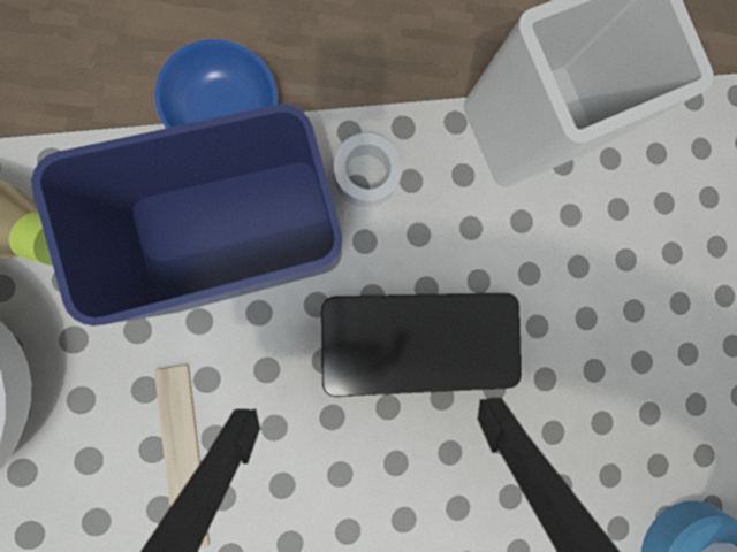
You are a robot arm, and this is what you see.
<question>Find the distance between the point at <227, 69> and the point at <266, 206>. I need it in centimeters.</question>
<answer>10 cm</answer>
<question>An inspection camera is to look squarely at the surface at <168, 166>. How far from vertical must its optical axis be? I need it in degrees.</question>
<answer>90 deg</answer>
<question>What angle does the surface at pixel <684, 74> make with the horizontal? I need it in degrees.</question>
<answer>90 deg</answer>
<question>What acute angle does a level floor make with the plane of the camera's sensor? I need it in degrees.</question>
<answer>5 deg</answer>
